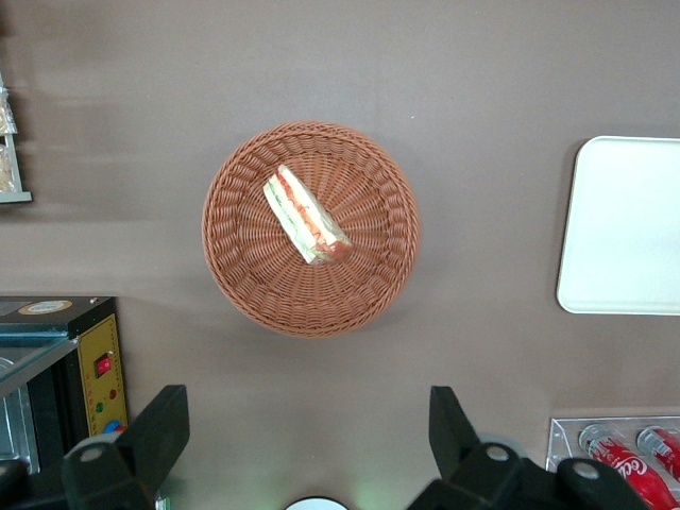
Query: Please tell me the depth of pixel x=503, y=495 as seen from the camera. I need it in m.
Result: 0.089 m
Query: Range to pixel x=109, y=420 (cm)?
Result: 59.3 cm
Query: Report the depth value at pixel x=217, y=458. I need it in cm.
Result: 68.1 cm
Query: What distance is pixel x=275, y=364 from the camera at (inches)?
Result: 25.5 in
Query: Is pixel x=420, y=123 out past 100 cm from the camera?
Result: No
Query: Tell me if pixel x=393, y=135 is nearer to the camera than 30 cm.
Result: No
